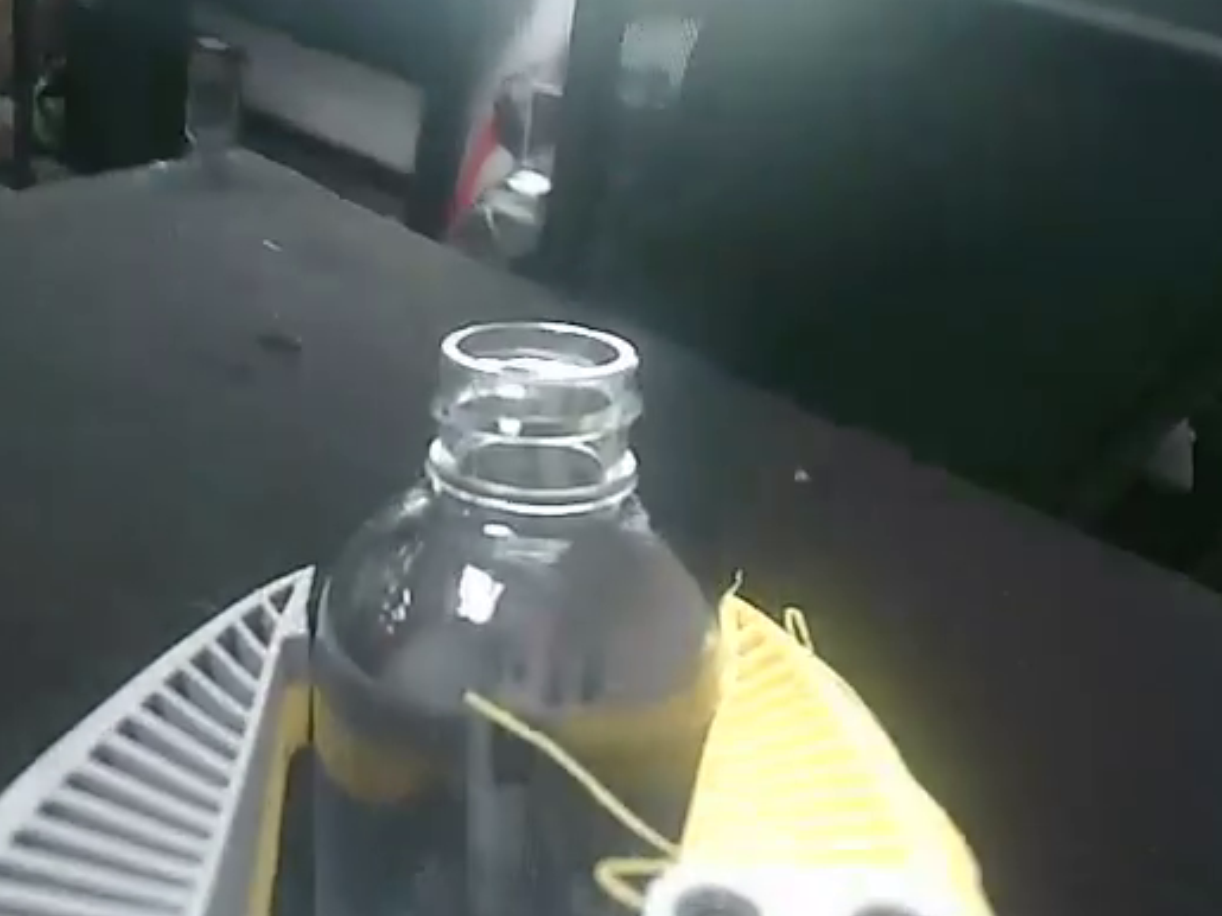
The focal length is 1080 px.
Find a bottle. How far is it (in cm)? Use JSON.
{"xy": [516, 582], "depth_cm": 10.5}
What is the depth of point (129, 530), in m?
0.299
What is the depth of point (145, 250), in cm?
43.9
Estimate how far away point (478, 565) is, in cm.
10.7
